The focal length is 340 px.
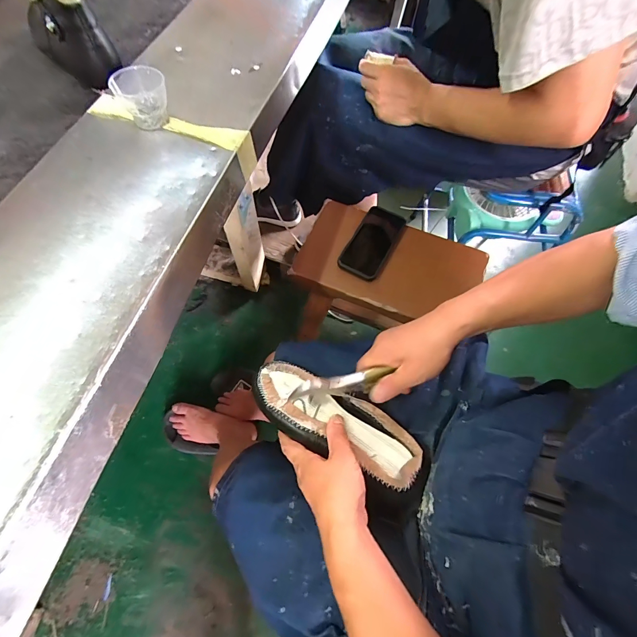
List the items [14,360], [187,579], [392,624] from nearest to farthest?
[392,624] → [14,360] → [187,579]

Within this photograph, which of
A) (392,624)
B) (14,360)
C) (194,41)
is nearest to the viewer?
(392,624)

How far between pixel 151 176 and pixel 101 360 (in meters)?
0.23

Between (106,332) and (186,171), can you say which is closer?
(106,332)

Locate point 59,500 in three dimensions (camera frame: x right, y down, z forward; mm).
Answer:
(-222, 156, 287)

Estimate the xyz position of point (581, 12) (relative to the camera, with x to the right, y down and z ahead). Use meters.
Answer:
(0.263, -0.306, 0.335)

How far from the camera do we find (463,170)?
619 mm

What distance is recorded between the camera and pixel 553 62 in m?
0.37

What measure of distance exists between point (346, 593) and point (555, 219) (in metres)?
0.88

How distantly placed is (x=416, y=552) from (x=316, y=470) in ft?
0.49

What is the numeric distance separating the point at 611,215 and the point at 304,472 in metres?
1.42

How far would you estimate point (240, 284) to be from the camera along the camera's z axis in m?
1.06

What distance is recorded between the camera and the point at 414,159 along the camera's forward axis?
0.64m

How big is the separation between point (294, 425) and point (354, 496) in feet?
0.35

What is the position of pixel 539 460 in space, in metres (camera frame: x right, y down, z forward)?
(0.189, 0.122, 0.287)

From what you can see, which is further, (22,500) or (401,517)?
(401,517)

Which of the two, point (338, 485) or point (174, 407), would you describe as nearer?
point (338, 485)

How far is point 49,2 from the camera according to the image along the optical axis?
0.44 m

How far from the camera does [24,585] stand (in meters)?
0.27

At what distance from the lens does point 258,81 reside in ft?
1.67

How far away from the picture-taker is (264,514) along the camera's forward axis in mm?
428

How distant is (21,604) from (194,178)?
1.440ft

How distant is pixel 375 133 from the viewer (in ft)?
2.05
